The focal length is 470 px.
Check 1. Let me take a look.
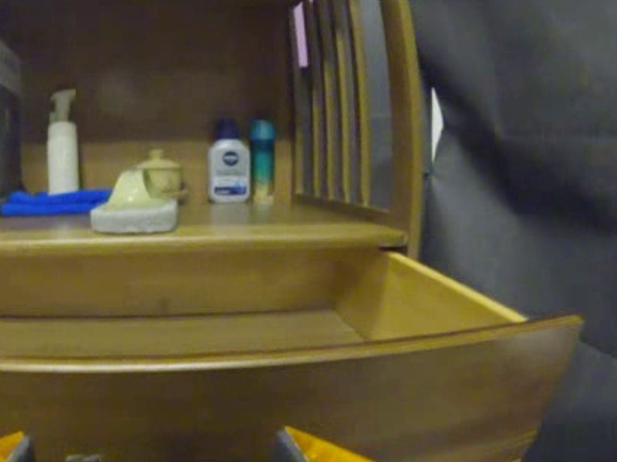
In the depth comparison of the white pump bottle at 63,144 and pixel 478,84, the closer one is the white pump bottle at 63,144.
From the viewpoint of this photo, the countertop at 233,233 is 39.8 cm away.
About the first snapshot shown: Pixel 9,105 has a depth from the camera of 52.9 cm.
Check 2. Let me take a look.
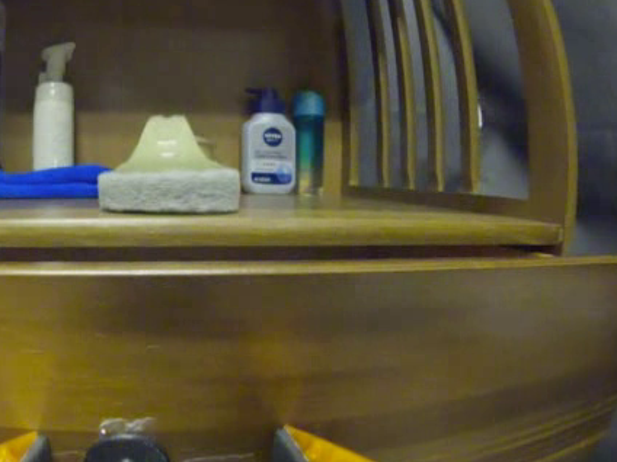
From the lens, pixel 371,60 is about 53.2 cm away.
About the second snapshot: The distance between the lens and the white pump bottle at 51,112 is 42.5 cm.
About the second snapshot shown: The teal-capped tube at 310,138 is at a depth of 56.4 cm.
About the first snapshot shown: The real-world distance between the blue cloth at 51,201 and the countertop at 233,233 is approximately 26.9 cm.
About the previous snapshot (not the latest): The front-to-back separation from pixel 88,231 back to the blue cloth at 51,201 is 12.3 cm.
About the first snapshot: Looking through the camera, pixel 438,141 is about 113.0 cm away.
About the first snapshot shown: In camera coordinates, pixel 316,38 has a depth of 60.2 cm.
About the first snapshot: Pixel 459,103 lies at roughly 100.6 cm from the camera.
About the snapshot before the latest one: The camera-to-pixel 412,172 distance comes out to 41.8 cm.
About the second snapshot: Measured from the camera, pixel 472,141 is 37.0 cm away.
